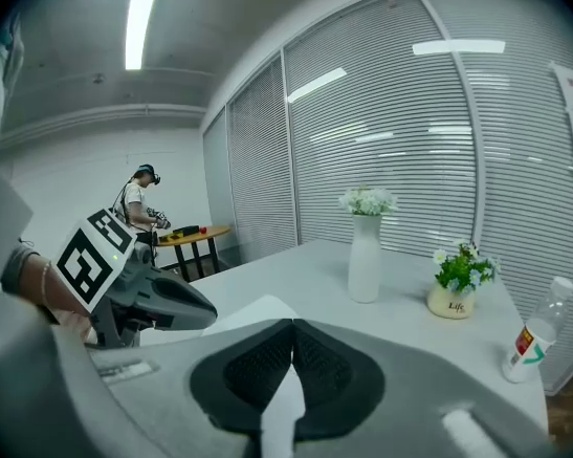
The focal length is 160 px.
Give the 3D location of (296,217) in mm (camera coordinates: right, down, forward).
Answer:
(82, -91, 1235)

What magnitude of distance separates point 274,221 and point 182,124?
2926 millimetres

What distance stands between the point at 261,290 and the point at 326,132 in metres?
0.986

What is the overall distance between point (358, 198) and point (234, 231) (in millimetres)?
2052

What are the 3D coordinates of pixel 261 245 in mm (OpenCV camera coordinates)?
(-276, 183, 1714)

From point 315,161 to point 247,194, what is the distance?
3.109 ft

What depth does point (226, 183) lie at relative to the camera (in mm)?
2104

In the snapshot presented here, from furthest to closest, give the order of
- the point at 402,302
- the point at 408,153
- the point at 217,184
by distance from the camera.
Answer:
the point at 217,184 > the point at 408,153 > the point at 402,302

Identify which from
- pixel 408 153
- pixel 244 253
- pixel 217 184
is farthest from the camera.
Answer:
pixel 217 184

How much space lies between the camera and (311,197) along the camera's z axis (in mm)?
1109

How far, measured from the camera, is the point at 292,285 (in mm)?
523

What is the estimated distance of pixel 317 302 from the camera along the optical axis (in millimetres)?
415

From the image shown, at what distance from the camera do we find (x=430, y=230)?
1.966 feet

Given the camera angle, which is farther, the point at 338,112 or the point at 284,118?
the point at 284,118

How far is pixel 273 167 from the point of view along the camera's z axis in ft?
4.385

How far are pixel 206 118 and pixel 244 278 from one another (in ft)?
10.052

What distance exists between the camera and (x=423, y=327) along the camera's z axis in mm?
249

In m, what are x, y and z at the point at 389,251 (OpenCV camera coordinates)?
(0.559, 0.115, 0.761)

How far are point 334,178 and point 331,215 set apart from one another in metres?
0.238

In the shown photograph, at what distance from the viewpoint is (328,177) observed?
983 millimetres

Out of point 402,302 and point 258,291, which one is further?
point 258,291

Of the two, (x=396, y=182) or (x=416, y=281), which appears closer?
(x=416, y=281)

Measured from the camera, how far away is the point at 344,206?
39.6 centimetres
